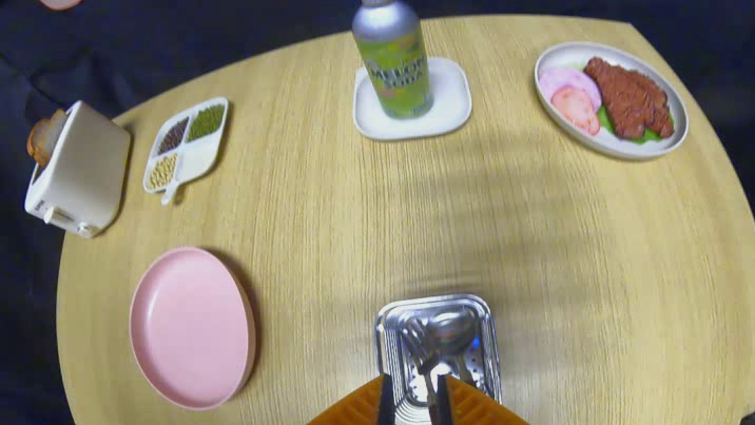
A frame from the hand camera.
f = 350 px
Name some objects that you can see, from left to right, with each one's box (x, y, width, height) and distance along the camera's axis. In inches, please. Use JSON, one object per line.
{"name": "pink plate", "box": [130, 247, 125, 163], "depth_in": 12.9}
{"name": "white divided dish", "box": [142, 97, 88, 107], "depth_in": 16.0}
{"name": "white divided dish", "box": [353, 57, 119, 83], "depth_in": 14.8}
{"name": "white divided dish", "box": [534, 42, 155, 118], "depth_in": 14.1}
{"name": "brown fried meat", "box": [584, 57, 90, 82], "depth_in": 12.2}

